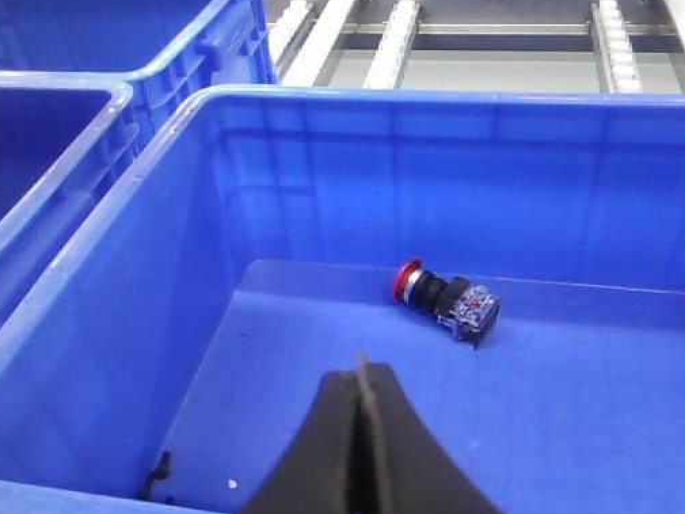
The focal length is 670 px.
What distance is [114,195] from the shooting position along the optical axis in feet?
1.274

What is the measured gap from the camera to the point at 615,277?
0.509m

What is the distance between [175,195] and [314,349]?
152 millimetres

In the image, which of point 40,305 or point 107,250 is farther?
point 107,250

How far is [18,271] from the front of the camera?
1.226 feet

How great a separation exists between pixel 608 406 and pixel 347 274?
0.717 ft

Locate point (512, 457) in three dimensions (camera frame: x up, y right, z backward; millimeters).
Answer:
(-124, 105, -420)

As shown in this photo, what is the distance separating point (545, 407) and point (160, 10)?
62.9 centimetres

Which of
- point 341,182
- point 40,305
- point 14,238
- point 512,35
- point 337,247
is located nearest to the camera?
point 40,305

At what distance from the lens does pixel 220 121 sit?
0.484 meters

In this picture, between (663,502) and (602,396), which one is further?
(602,396)

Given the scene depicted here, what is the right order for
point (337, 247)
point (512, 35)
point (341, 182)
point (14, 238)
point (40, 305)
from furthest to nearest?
point (512, 35) → point (337, 247) → point (341, 182) → point (14, 238) → point (40, 305)

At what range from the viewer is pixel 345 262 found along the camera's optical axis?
0.557 m

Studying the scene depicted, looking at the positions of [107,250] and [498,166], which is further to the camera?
[498,166]

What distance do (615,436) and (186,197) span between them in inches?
12.49

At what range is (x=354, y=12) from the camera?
1030 mm

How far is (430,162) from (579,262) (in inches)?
5.54

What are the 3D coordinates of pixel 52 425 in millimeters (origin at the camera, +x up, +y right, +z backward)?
(-81, -140, -330)

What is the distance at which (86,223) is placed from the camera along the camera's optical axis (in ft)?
1.211

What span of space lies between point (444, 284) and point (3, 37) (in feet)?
2.279

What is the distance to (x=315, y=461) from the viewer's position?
0.275 ft

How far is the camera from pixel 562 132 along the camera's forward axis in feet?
1.442

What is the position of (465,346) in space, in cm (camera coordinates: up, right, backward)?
(-6.5, 9.0, -48.9)
